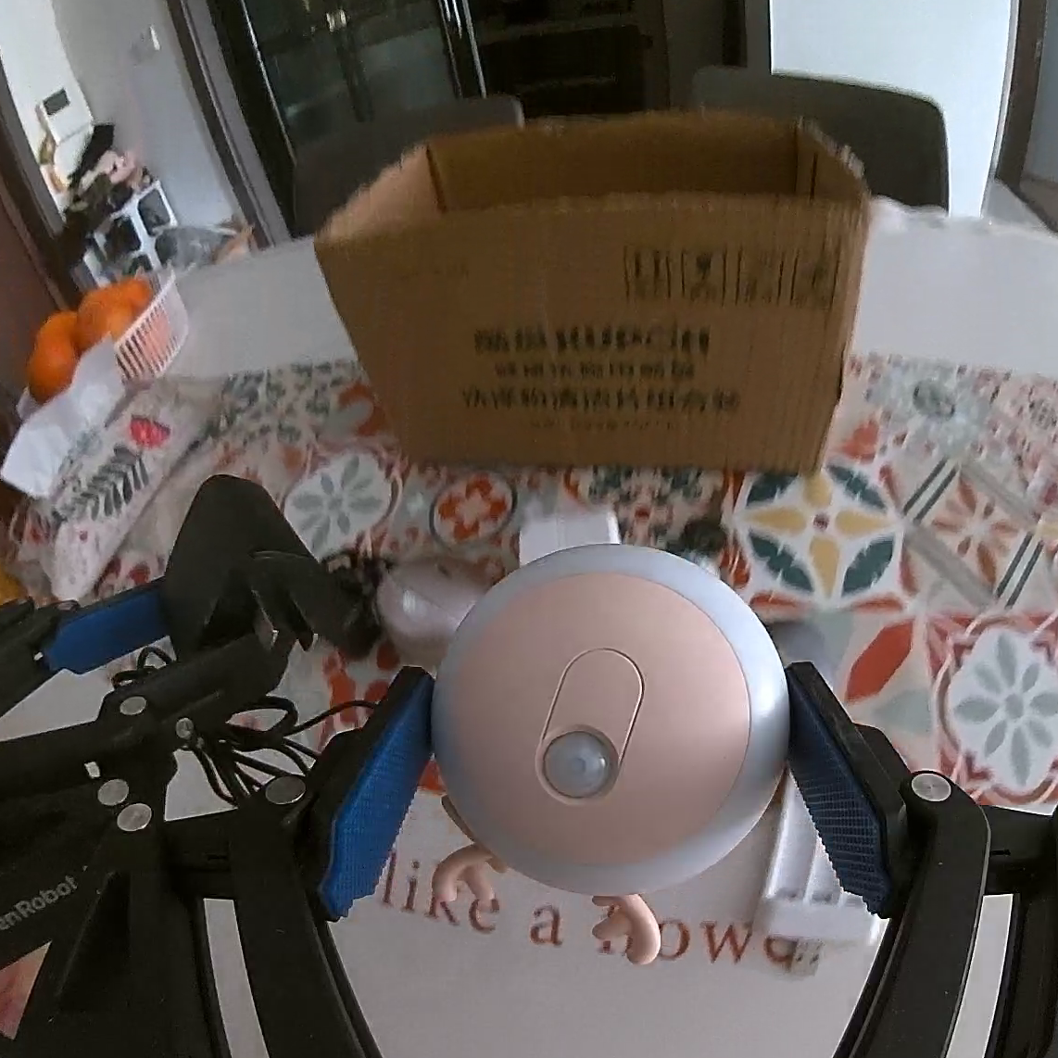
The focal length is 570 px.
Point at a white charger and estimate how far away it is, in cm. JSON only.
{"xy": [568, 529], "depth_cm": 25.1}
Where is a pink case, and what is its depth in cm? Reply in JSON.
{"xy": [430, 617], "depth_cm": 23.5}
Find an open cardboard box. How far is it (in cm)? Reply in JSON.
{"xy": [605, 321], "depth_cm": 22.3}
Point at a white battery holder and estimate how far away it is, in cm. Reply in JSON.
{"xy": [799, 878], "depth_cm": 17.5}
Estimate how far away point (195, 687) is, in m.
0.102
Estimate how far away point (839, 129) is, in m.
0.572
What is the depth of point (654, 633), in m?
0.097
